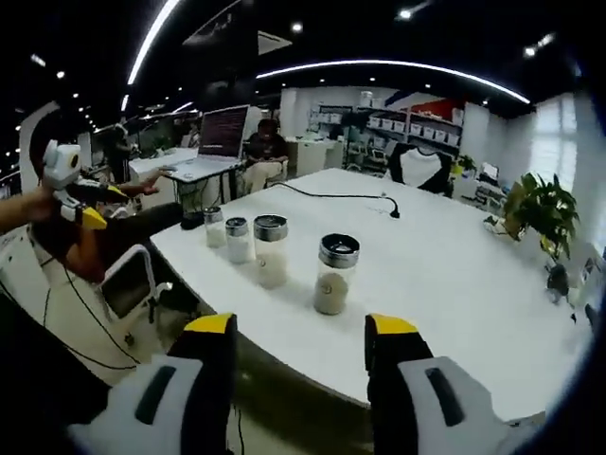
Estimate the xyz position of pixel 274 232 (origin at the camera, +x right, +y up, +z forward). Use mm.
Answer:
(-39, -8, 295)

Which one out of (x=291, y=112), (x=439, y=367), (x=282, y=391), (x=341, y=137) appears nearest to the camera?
(x=439, y=367)

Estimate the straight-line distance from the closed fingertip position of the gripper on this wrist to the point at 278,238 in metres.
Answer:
0.183

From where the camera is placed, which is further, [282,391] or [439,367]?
[282,391]

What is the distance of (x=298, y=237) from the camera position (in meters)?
0.506

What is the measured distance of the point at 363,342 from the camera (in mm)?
244

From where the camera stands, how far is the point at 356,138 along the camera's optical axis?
11.674ft

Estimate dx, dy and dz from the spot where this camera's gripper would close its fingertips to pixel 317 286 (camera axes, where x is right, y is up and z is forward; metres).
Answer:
(0.015, -0.033, 0.158)

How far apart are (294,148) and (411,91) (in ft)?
11.690

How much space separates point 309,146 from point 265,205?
315.8 cm

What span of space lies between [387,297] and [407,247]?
206 mm

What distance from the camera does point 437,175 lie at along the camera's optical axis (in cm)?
99.8

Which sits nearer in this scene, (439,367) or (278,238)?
(439,367)

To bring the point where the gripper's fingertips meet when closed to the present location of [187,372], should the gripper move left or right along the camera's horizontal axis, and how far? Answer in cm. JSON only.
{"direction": "left", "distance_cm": 5.1}

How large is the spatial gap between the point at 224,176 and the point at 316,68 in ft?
14.856

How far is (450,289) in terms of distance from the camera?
323mm

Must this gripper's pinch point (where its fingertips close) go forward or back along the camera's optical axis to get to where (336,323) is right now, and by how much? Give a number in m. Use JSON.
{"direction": "forward", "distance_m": 0.151}

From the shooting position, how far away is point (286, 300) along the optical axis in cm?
32.2

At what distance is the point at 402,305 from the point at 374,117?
5.433 m

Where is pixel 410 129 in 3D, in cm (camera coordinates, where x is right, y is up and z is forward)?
(272.7, 241.7, 395.4)

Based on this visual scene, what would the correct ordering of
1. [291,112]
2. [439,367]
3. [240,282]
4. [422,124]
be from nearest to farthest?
[439,367] → [240,282] → [422,124] → [291,112]

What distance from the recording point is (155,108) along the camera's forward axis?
4056 mm

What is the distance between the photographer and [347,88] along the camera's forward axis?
463.5cm

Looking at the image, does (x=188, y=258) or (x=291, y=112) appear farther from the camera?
(x=291, y=112)

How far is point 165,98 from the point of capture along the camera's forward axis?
401.1 centimetres

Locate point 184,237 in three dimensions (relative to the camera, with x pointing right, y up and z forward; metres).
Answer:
(-0.318, -0.028, 0.481)

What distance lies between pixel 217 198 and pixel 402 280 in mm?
2149
